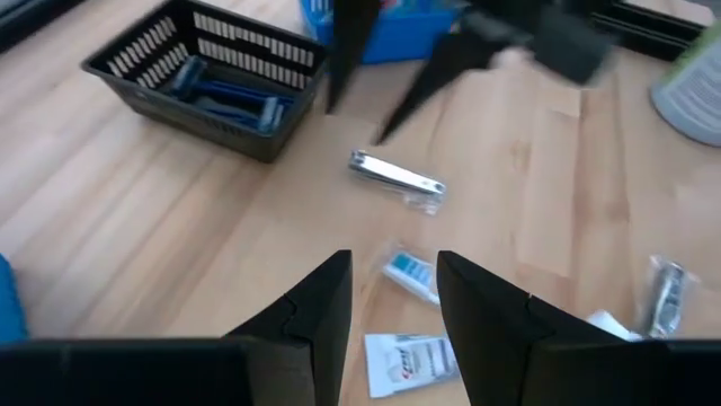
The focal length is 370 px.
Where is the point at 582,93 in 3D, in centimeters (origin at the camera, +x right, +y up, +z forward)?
(24.2, 12.4, 39.8)

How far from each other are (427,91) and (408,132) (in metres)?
0.14

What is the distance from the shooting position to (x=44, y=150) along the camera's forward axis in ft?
0.91

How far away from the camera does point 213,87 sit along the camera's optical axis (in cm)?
32.0

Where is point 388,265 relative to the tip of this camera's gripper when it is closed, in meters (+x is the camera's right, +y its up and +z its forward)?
(0.007, -0.022, 0.143)

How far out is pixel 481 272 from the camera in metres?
0.09

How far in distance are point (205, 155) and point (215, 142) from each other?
0.01m

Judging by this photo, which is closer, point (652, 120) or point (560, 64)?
point (560, 64)

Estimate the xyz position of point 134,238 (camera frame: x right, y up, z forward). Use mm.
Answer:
(-158, -22, 249)

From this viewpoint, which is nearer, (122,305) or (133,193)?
(122,305)

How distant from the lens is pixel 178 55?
0.33 m

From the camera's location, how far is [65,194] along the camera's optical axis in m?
0.26

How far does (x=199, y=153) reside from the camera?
0.962 ft

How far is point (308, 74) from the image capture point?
325 mm

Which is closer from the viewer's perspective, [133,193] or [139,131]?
[133,193]

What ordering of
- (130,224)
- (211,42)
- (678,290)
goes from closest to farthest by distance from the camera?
1. (130,224)
2. (678,290)
3. (211,42)

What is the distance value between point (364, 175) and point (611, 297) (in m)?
0.21

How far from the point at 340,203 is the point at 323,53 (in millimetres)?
128

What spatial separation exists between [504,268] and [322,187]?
5.98 inches

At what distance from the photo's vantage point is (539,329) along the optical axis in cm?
6.1

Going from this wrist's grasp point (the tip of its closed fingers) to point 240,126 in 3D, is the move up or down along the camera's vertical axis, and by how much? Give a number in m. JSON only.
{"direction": "up", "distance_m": 0.075}

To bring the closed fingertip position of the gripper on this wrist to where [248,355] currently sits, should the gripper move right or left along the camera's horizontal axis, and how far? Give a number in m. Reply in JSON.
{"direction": "left", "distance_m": 0.022}

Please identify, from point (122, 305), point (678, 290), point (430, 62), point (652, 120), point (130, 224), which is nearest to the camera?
point (430, 62)

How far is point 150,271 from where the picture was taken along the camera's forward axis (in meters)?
0.24

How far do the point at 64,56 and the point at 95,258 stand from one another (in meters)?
0.22

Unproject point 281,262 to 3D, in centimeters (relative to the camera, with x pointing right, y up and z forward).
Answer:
(-5.7, -3.9, 25.4)

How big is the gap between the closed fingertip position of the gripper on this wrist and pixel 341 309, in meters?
0.03
